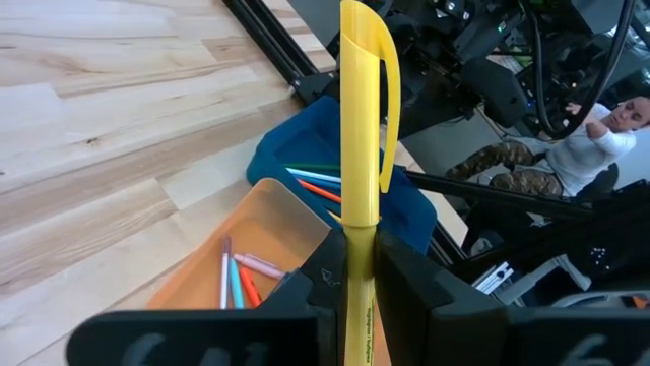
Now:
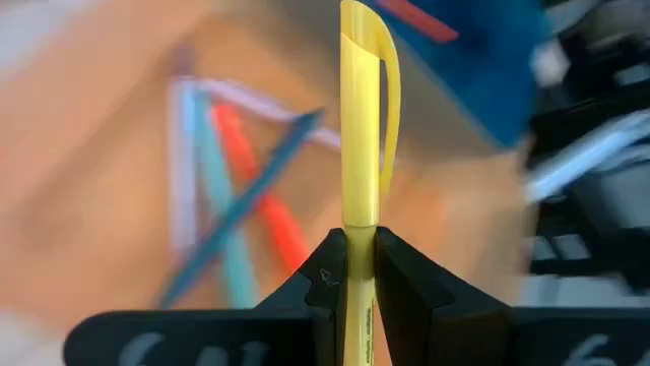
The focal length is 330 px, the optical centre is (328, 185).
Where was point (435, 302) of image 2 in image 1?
on the gripper
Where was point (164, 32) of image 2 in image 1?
[219, 227]
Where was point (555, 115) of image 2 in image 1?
[461, 263]
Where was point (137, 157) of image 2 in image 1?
[202, 296]
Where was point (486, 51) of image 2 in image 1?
[408, 223]
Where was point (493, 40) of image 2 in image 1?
[411, 216]
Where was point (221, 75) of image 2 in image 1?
[247, 249]
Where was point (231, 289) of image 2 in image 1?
out of view
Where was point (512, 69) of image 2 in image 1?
[421, 237]
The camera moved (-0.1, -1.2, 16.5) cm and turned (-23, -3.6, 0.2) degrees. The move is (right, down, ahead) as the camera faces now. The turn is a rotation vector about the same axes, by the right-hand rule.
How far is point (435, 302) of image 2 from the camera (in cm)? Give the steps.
Match in image 1: it moves with the camera, so can't triangulate
Depth ≈ 6.1 cm
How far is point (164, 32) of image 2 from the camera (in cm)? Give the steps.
Match in image 1: (219, 227)
Lens distortion: small
Without the rotation = (219, 227) rotated by (23, 3.6, -0.2) degrees = (239, 93)
Disparity in x = 239 − 164 = 75 px
Pixels from centre = 239 − 328 = -89 px
Depth = (focal length × move right − pixels from centre × move ahead) / disparity = (330 × (-0.1) − (-89) × 16.5) / 75 = (-33 − (-1468.5)) / 75 = 1435.5 / 75 = 19.1 cm
